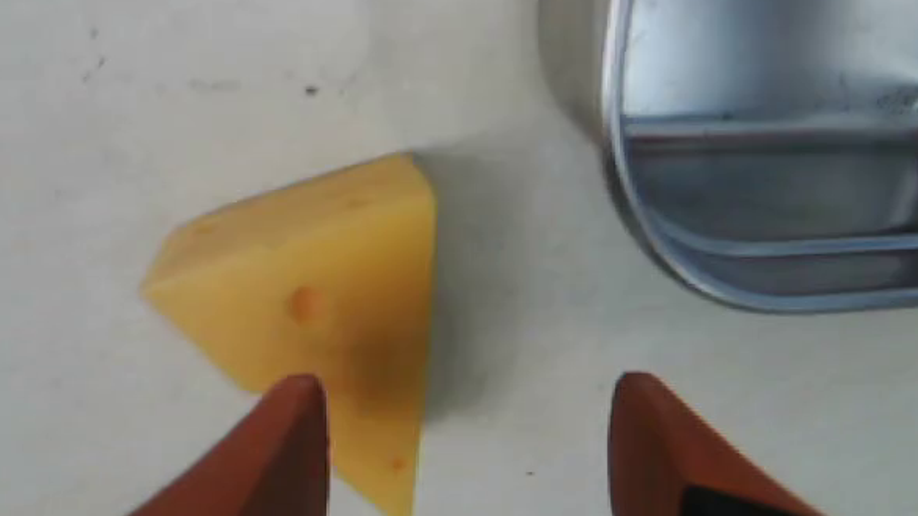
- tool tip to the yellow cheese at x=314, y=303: 35 millimeters
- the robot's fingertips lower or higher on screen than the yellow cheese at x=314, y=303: lower
